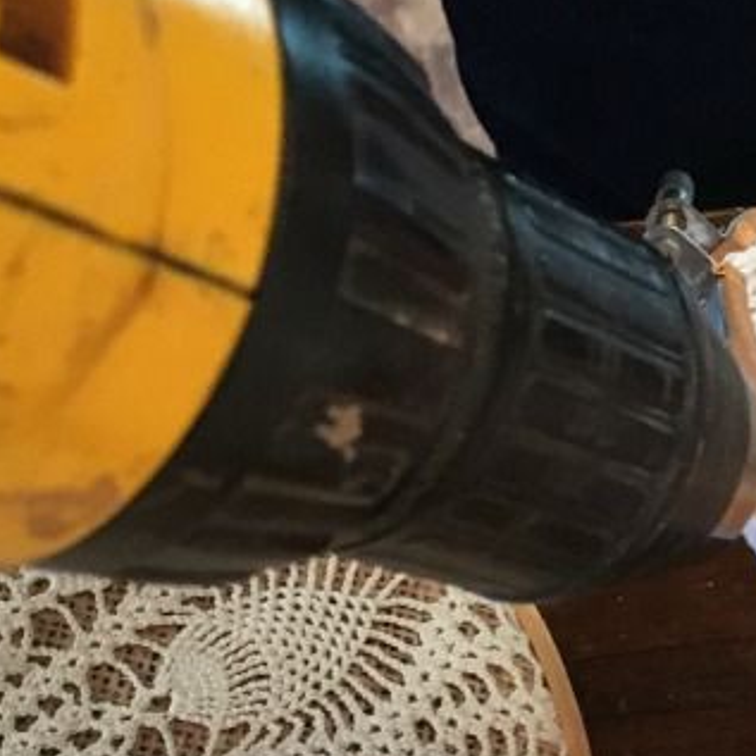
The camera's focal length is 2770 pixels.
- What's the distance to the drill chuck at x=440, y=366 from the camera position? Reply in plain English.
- The estimated depth of the drill chuck at x=440, y=366 from the camera is 12.3 inches.
